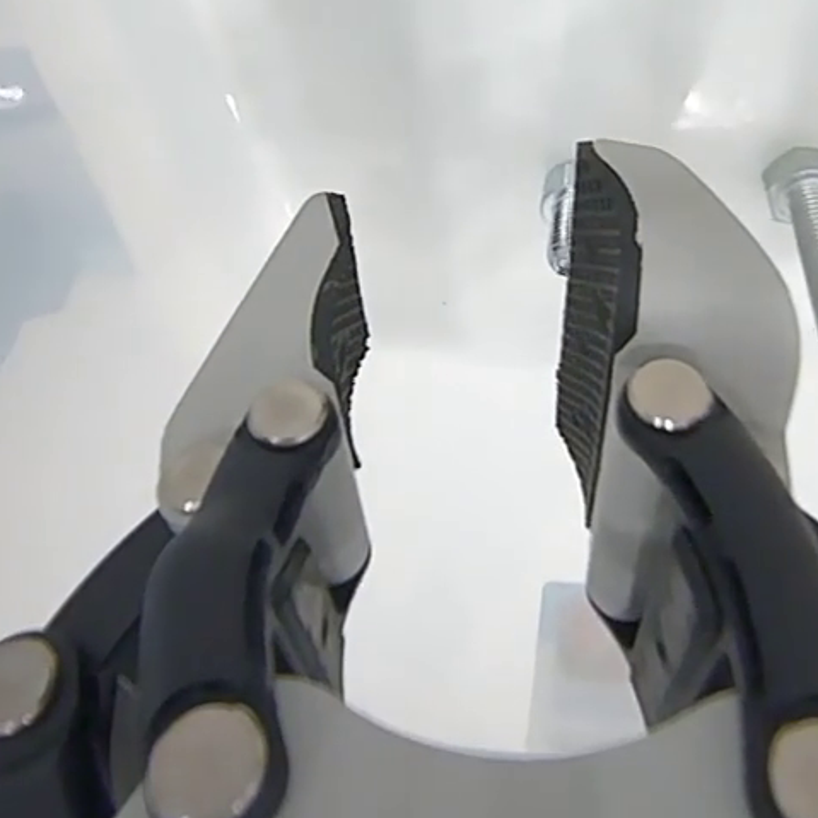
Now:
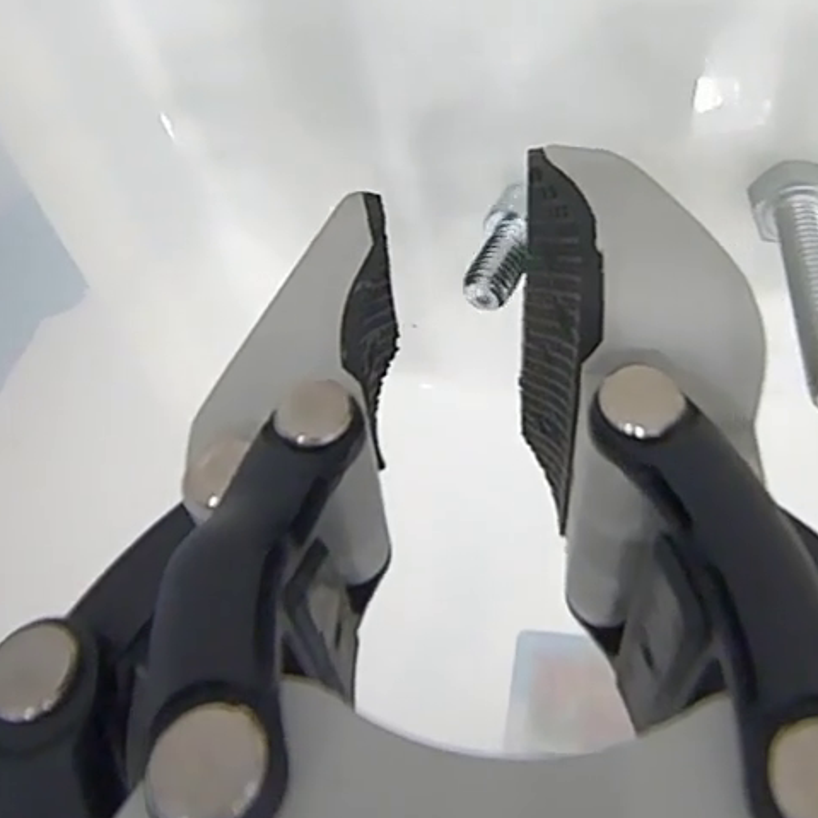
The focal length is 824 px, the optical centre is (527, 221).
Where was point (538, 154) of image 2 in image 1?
[587, 147]
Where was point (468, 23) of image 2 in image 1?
[515, 15]
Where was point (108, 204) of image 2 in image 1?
[159, 181]
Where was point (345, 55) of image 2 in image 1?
[399, 43]
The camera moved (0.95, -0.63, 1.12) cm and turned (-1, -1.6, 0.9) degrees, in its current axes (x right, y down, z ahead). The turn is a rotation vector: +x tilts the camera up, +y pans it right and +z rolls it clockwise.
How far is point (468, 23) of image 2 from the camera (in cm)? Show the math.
Match in image 1: (515, 15)
Lens distortion: small
Corrected for the turn = (515, 15) rotated by (1, 1.6, -0.9) degrees = (535, 0)
Parallax in x = 535 - 468 = 67 px
Pixels from centre = 535 - 527 = 8 px
Depth = (focal length * move right - pixels from centre * move ahead) / parallax = (824 * 0.95 - 8 * 1.12) / 67 = (782.8 - 8.96) / 67 = 773.84 / 67 = 11.5 cm
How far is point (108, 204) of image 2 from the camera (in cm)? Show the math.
Match in image 1: (159, 181)
Lens distortion: small
Corrected for the turn = (159, 181) rotated by (1, 1.6, -0.9) degrees = (185, 173)
Parallax in x = 185 - 108 = 77 px
Pixels from centre = 185 - 527 = -342 px
Depth = (focal length * move right - pixels from centre * move ahead) / parallax = (824 * 0.95 - (-342) * 1.12) / 77 = (782.8 - (-383.04)) / 77 = 1165.84 / 77 = 15.1 cm
